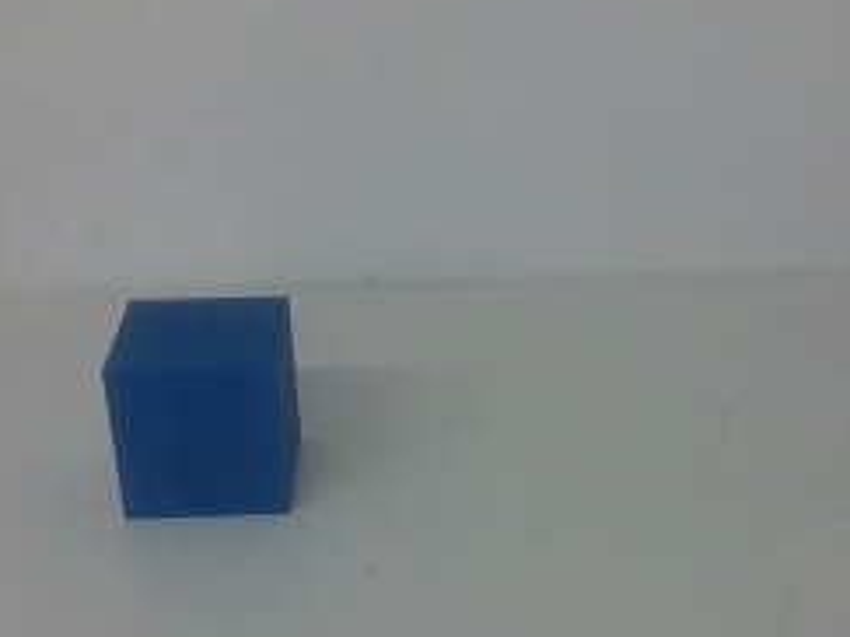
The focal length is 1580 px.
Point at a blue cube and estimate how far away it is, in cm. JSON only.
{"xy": [201, 369], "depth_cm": 46.6}
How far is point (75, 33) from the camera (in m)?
0.608
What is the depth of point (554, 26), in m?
0.604
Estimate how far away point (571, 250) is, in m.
0.649
